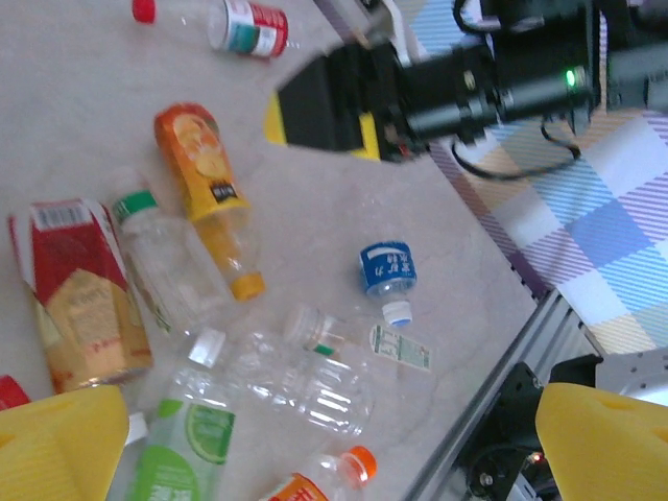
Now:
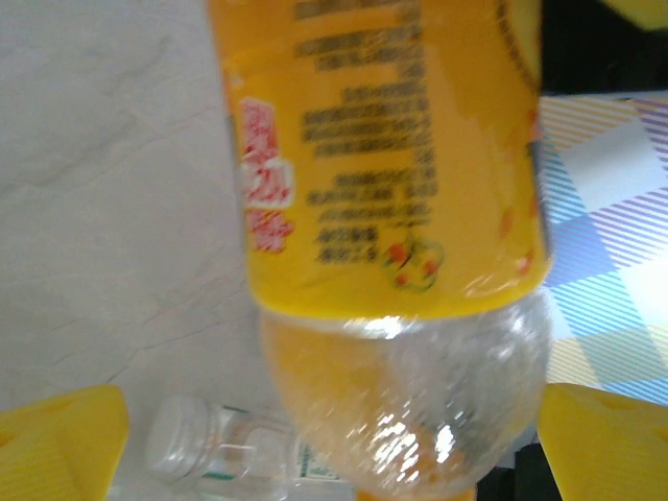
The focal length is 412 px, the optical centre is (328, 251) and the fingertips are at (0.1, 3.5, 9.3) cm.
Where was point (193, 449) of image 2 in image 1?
[309, 330]
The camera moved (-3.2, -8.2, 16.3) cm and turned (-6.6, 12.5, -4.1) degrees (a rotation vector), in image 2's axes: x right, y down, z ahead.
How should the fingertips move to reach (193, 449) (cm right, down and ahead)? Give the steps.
Same point in image 1: (309, 330)
Lens distortion: small
Corrected for the turn = (309, 330) rotated by (6.6, -12.5, 4.1) degrees = (213, 279)
Shift in y = 279 − 449 = -170 px
Pixels from centre = 279 − 251 = 28 px
Depth = (focal length × move down − pixels from centre × move ahead) ÷ shift = (412 × (-8.2) − 28 × 16.3) ÷ (-170) = (-3378.4 − 456.4) ÷ (-170) = -3834.8 ÷ (-170) = 22.6 cm
Right of the camera ≈ -7.5 cm
Down from the camera ≈ 11.0 cm
From the fingertips = (right, down, depth) − fingertips = (-7.5, 11.0, 22.6) − (0.1, 3.5, 9.3) = (-7.6, 7.5, 13.3) cm
Between the fingers? no
